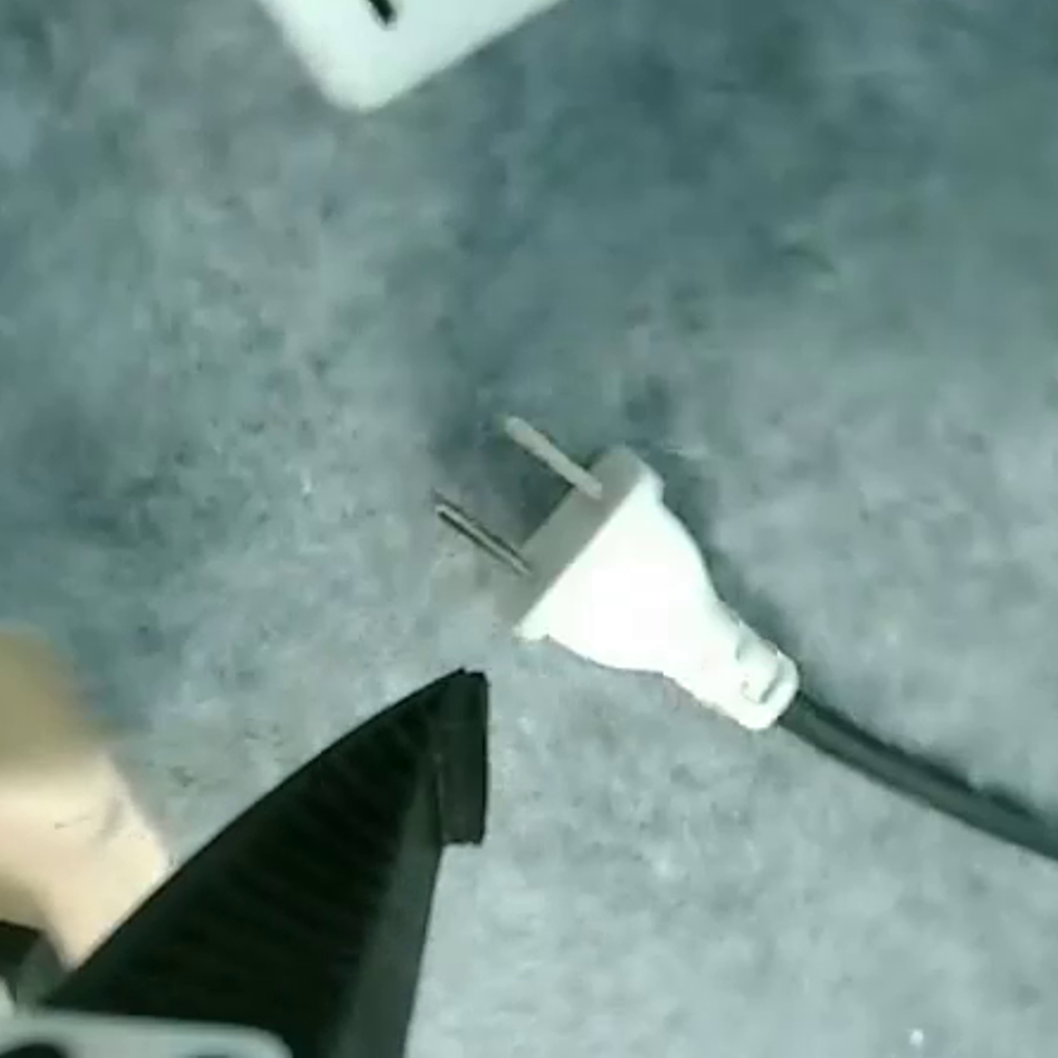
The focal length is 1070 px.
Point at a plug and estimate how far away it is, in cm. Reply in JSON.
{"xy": [609, 583], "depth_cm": 12.4}
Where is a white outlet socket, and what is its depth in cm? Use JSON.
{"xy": [383, 1], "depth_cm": 9.2}
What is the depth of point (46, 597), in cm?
13.3
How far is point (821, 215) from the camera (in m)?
0.12
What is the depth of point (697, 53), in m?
0.11
